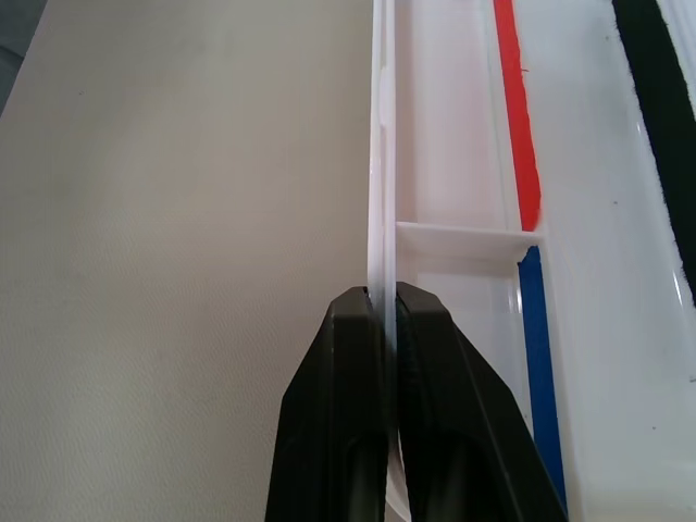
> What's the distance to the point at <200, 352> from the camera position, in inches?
Roughly 4.5 in.
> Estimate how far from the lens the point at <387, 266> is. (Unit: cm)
Roughly 9.2 cm.
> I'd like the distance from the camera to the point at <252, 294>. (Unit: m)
Roughly 0.119 m.
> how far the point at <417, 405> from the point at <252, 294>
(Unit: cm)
Roughly 6.6 cm.
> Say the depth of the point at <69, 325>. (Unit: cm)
Roughly 11.3 cm.
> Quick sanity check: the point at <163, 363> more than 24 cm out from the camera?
No.
